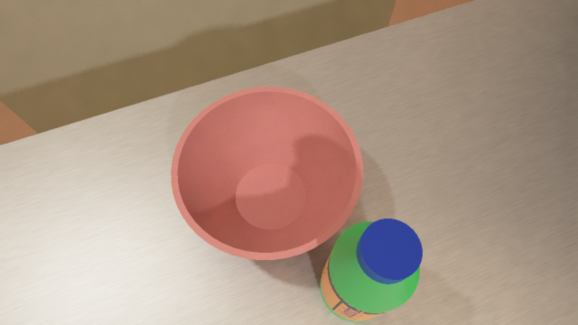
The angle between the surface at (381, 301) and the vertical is 27°.
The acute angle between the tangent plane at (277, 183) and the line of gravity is 90°.
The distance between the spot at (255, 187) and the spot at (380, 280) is 6.6 in.
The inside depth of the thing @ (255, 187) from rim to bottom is 2.4 in.
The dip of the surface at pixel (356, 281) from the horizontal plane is 63°.
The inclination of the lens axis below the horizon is 64°.
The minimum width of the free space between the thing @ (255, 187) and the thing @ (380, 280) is 0.2 in.
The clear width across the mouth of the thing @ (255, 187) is 5.0 in.
